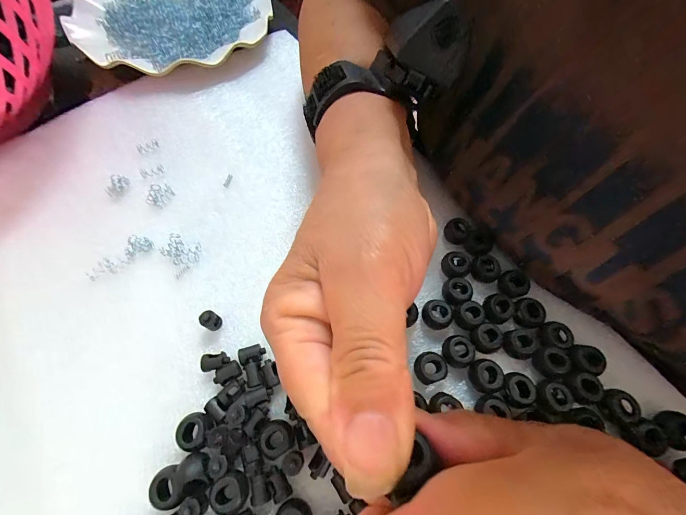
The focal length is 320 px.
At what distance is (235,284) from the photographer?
0.209m

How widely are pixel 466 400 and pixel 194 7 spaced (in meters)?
0.419

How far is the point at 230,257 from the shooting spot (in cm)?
21.7

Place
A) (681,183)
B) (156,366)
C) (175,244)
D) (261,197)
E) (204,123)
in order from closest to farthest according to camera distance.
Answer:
(681,183), (156,366), (175,244), (261,197), (204,123)

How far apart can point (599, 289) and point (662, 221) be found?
0.041m

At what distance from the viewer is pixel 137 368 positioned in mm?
190

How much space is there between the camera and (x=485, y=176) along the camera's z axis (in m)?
0.201

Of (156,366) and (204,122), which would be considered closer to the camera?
(156,366)

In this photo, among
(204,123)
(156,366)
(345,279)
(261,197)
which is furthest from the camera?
(204,123)

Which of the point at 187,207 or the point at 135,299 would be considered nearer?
the point at 135,299

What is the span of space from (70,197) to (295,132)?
0.176 meters

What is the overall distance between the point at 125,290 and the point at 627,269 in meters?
0.287

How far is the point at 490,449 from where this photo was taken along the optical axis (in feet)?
0.293

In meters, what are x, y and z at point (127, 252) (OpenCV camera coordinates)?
(-0.144, -0.004, 0.213)

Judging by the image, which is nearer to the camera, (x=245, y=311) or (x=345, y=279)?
(x=345, y=279)

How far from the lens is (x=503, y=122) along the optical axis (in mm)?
177

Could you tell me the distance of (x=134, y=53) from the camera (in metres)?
0.293

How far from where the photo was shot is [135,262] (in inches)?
8.33

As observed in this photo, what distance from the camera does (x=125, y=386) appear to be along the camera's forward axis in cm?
18.6

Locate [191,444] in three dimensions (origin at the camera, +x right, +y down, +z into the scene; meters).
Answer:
(-0.076, 0.094, 0.160)

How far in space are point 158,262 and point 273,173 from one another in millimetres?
104

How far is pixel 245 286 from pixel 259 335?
35 millimetres

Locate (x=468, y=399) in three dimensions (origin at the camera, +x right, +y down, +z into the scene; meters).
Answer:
(0.070, 0.079, 0.177)
